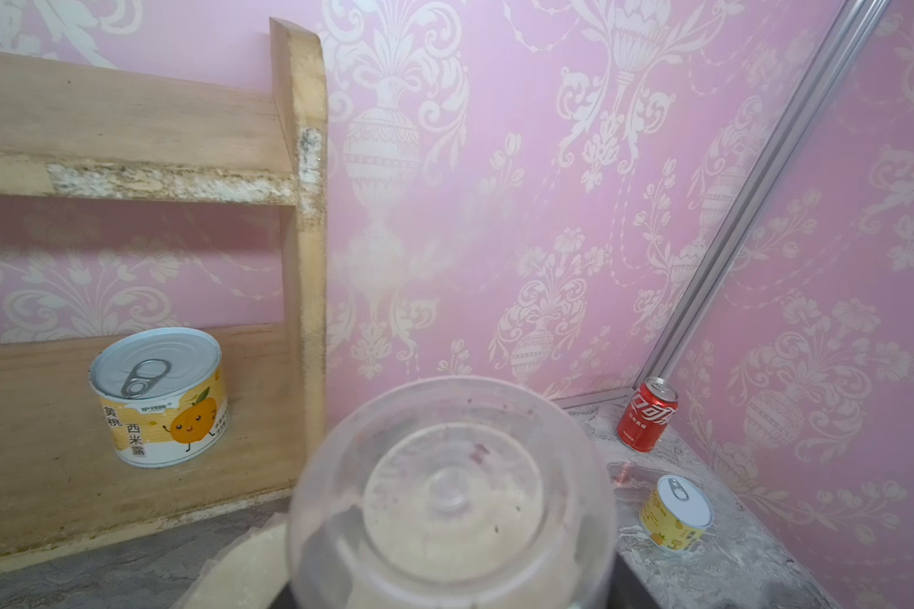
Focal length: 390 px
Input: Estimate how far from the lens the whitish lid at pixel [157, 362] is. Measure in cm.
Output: Roughly 27.6 centimeters.
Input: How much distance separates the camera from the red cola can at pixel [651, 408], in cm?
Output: Roughly 63.1 centimeters.
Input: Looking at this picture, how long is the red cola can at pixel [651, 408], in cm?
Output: Roughly 12.2 centimeters.
